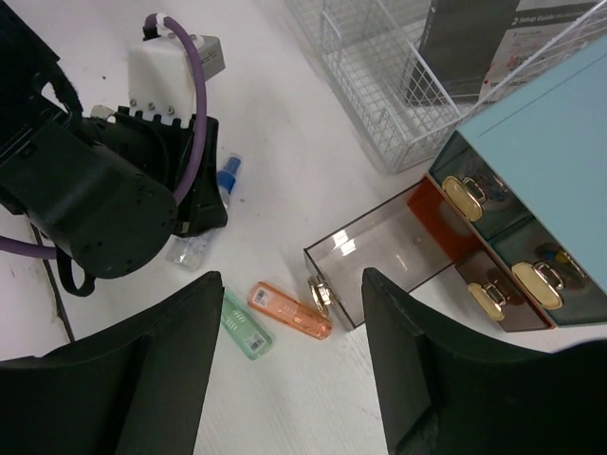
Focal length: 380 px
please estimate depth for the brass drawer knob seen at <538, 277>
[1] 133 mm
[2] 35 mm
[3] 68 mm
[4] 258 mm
4

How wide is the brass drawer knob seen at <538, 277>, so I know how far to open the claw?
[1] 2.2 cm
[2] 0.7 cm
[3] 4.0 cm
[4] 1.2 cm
1

